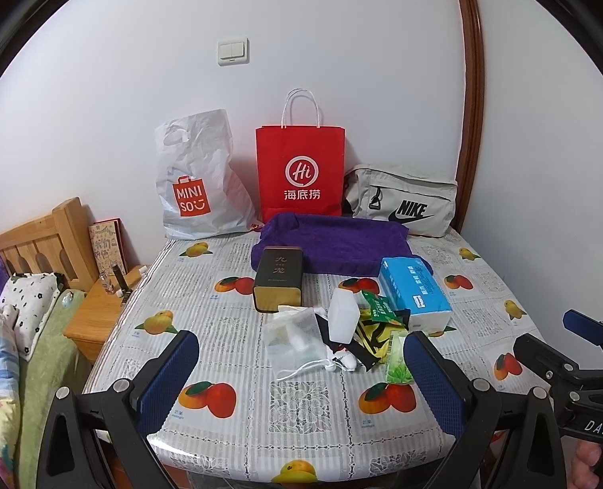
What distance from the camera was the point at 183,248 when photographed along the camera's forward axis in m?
0.583

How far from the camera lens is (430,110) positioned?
66.1cm

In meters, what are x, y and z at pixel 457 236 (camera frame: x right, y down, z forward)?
(0.514, -0.035, 0.694)

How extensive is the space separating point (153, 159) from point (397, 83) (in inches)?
32.11

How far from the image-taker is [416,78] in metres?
0.605

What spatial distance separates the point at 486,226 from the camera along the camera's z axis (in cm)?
69.2

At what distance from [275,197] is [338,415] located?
0.546 m

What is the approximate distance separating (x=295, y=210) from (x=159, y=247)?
0.539 m

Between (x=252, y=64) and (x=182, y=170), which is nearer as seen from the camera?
(x=182, y=170)

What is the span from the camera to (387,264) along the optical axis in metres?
0.450

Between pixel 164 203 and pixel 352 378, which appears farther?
pixel 164 203

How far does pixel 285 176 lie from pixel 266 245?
21.4 cm

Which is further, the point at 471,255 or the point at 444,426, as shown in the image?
the point at 471,255

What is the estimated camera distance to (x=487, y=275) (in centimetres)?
50.8

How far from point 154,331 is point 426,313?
1.502 feet

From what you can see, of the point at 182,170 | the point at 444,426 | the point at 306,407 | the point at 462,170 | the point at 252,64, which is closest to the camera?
the point at 444,426

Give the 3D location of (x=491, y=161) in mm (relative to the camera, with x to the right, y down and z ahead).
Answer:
(655, -305, 622)

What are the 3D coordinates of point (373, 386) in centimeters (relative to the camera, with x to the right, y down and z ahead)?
(10.1, 19.5, 28.8)

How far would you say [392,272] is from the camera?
426 millimetres

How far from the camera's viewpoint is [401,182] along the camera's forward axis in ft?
2.095

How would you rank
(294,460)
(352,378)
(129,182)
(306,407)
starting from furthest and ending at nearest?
1. (129,182)
2. (352,378)
3. (306,407)
4. (294,460)

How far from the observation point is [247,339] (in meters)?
0.358

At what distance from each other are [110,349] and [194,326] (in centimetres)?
17.4
